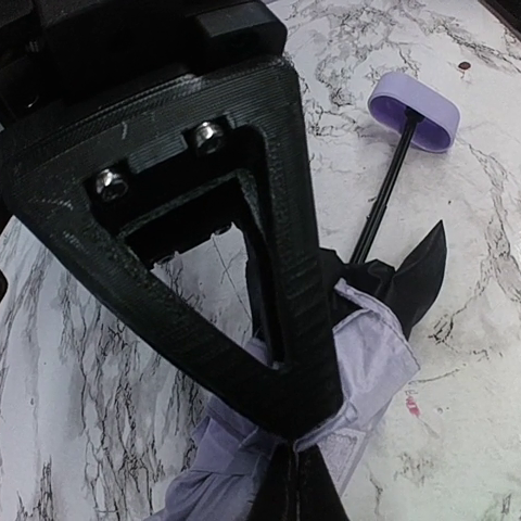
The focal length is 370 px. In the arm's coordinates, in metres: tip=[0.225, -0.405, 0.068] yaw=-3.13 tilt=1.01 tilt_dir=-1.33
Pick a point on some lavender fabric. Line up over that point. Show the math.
Lavender fabric: at (218, 488)
Going straight down, the gripper lands at: (345, 459)
Error right in the picture ≈ -0.023 m
Error up in the picture ≈ -0.010 m
Picture right, in the arm's axes = (cos(yaw), sin(yaw)) = (cos(-3.13), sin(-3.13)) = (-1.000, -0.012)
Picture up, in the arm's axes = (-sin(yaw), cos(yaw)) = (0.012, -1.000)
Move = error right * picture right + error up * picture up = -0.023 * (-1.000, -0.012) + (-0.010) * (0.012, -1.000) = (0.023, 0.010) m
Goal = tip + move = (0.225, -0.405) + (0.023, 0.010) = (0.248, -0.395) m
Distance to move = sqrt(0.023^2 + 0.010^2) = 0.025 m
Already lined up (within 0.02 m)? 0.025 >= 0.02, so no
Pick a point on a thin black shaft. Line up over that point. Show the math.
Thin black shaft: at (414, 118)
Going straight down, the gripper lands at: (345, 459)
Error right in the picture ≈ 0.059 m
Error up in the picture ≈ 0.162 m
Picture right, in the arm's axes = (cos(yaw), sin(yaw)) = (cos(-3.13), sin(-3.13)) = (-1.000, -0.012)
Picture up, in the arm's axes = (-sin(yaw), cos(yaw)) = (0.012, -1.000)
Move = error right * picture right + error up * picture up = 0.059 * (-1.000, -0.012) + 0.162 * (0.012, -1.000) = (-0.057, -0.163) m
Goal = tip + move = (0.225, -0.405) + (-0.057, -0.163) = (0.168, -0.568) m
Distance to move = sqrt((-0.057)^2 + (-0.163)^2) = 0.173 m
Already lined up (within 0.02 m)? 0.173 >= 0.02, so no
